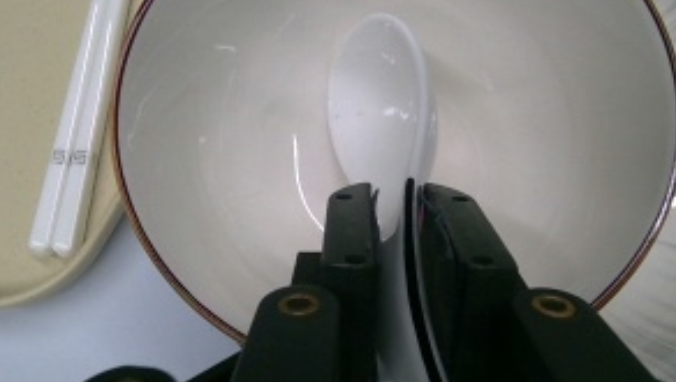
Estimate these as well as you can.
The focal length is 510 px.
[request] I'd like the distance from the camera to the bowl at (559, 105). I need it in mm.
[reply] Somewhere near 176 millimetres.
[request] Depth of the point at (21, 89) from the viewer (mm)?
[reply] I'd estimate 200 millimetres.
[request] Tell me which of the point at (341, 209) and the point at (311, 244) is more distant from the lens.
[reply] The point at (311, 244), by depth.
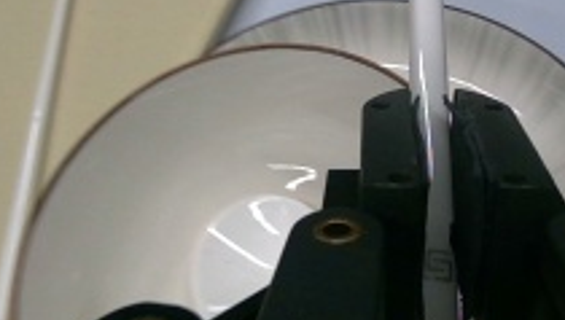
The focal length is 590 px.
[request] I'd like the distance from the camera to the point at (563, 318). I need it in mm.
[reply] Somewhere near 67 millimetres.
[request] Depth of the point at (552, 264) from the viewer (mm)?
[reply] I'd estimate 71 millimetres.
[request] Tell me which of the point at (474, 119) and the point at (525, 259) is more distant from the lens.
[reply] The point at (474, 119), by depth.
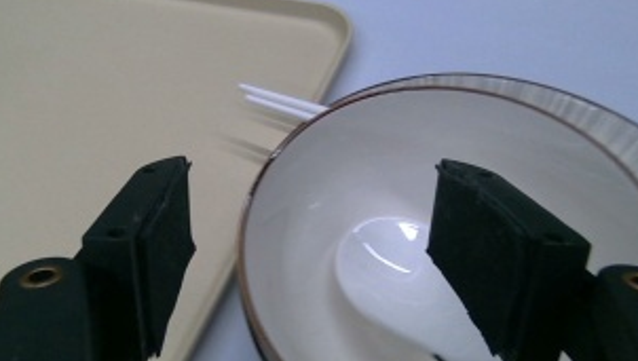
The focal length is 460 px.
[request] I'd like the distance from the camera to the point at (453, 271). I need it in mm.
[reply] Somewhere near 105 millimetres.
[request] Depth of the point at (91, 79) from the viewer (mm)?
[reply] I'd estimate 330 millimetres.
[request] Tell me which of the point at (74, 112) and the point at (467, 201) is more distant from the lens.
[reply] The point at (74, 112), by depth.
